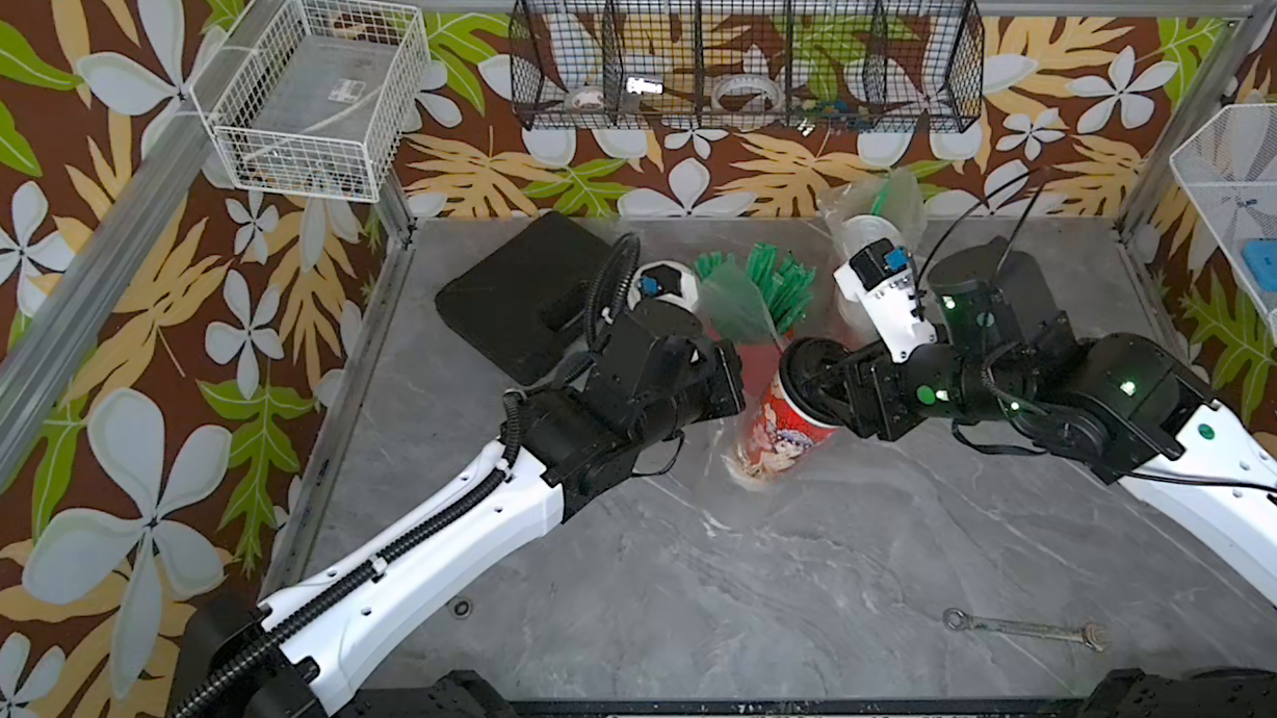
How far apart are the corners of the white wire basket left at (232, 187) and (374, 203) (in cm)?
14.6
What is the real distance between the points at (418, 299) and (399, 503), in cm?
33.6
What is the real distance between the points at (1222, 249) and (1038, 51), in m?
0.382
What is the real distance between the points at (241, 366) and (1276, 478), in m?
0.960
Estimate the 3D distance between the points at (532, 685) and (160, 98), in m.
0.697
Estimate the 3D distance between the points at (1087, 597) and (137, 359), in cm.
101.0
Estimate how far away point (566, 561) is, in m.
0.885
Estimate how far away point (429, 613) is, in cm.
47.6
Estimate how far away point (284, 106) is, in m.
0.852
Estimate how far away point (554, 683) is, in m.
0.808
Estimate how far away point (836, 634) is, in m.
0.842
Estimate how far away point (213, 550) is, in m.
0.815
